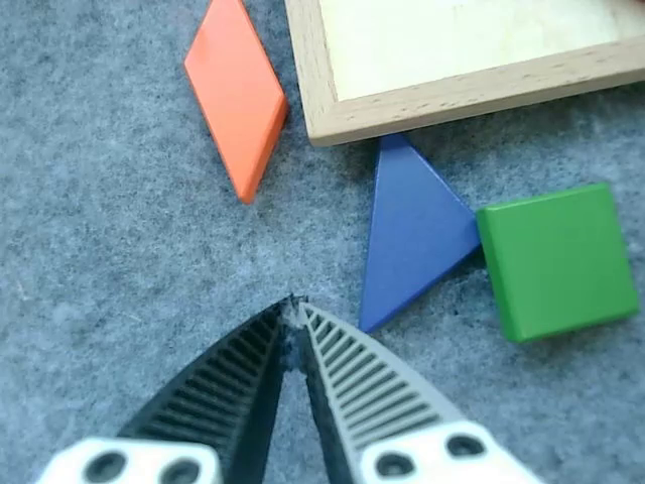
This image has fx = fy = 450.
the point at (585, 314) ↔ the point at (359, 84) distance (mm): 88
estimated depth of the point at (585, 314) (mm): 110
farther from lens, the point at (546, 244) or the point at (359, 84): point at (359, 84)
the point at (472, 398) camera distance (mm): 127
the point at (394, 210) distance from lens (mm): 127
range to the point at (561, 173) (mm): 129
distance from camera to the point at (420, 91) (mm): 126
